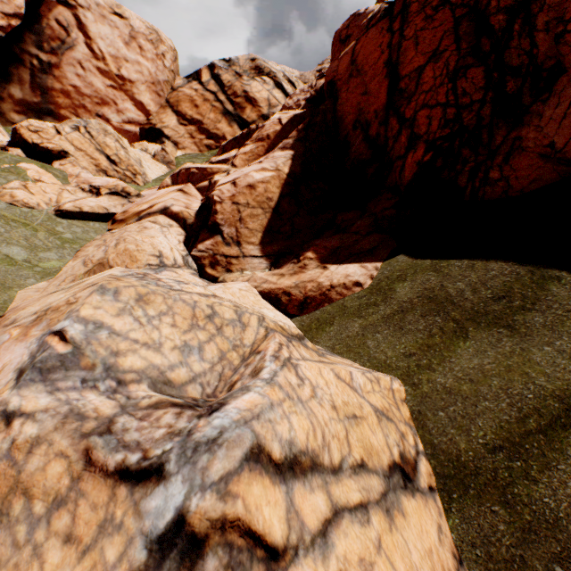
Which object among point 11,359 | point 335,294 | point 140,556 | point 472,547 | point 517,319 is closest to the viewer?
point 140,556

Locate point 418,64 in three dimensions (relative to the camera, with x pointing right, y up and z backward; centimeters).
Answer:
(665, 1102, -1424)

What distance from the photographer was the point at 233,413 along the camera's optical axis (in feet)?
11.4

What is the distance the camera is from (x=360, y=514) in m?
3.77

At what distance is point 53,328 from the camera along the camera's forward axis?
400 centimetres

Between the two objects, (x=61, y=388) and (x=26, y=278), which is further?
(x=26, y=278)

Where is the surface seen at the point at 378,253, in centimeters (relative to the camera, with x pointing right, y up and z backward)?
(416, 141, -1273)

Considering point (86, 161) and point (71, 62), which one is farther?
point (71, 62)

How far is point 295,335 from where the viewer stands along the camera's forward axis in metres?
6.96

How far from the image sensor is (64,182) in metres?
19.6

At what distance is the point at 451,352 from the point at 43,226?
19413 millimetres

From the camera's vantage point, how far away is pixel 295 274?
42.0ft

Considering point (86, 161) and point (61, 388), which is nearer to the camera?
point (61, 388)

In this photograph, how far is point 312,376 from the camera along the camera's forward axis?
5246 millimetres

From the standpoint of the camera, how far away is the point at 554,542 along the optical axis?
538 cm

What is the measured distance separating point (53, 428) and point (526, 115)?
18772 millimetres

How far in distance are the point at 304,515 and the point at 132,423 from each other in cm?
224

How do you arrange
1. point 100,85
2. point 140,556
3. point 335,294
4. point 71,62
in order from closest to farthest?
point 140,556, point 335,294, point 71,62, point 100,85

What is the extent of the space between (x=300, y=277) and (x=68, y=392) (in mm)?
9828

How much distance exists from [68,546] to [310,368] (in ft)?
12.5

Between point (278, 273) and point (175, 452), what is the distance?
34.0ft

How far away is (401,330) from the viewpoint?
31.6 ft

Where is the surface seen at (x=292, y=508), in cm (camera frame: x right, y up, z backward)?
(7, -248, -317)
